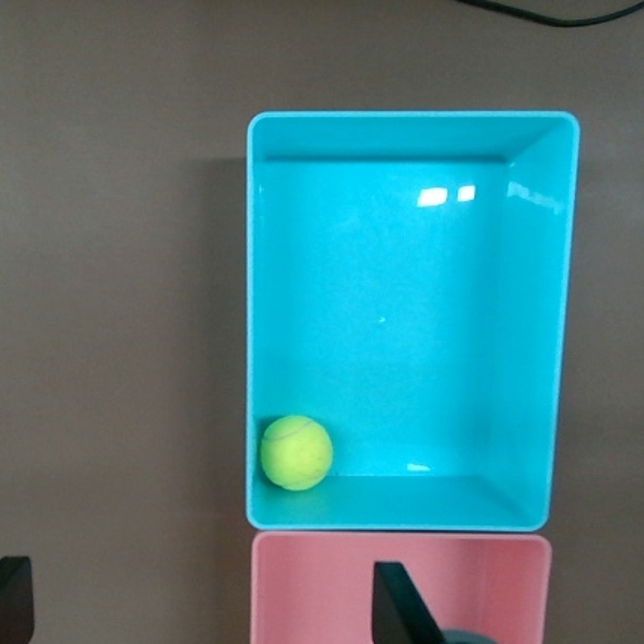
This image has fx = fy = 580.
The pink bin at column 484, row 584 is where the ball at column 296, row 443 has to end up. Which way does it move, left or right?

right

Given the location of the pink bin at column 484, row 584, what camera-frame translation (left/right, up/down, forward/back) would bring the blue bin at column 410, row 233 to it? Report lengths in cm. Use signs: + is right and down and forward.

+8.8, +34.1, +4.7

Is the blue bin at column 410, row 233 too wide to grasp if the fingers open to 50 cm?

No.

